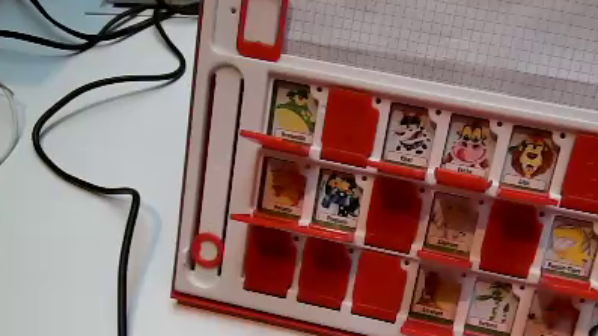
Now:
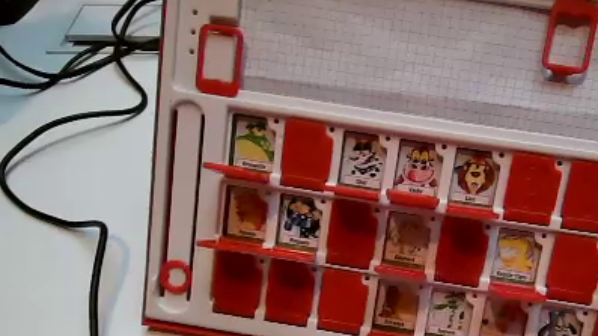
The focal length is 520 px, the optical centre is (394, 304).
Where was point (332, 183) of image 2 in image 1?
[375, 158]
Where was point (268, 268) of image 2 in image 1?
[303, 247]
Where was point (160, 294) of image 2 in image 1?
[190, 267]
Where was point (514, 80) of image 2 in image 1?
[582, 53]
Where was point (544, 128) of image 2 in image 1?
out of view
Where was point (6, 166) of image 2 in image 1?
[41, 128]
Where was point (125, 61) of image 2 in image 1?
[165, 24]
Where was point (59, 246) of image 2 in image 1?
[90, 213]
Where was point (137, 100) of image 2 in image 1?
[175, 65]
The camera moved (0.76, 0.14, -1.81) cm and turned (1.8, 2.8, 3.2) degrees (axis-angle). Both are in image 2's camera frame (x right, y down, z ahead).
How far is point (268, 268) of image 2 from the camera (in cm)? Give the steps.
Same point in image 1: (303, 247)
Lens distortion: small
Corrected for the turn = (303, 247) rotated by (-1.8, -2.8, -3.2) degrees = (274, 269)
Shift in x = 274 − 268 = 6 px, too small to triangulate
Depth ≈ 30.0 cm
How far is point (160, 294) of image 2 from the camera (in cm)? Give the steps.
Same point in image 1: (190, 267)
Lens distortion: small
Corrected for the turn = (190, 267) rotated by (-1.8, -2.8, -3.2) degrees = (159, 295)
Shift in x = 159 − 160 = -1 px, too small to triangulate
Depth ≈ 30.7 cm
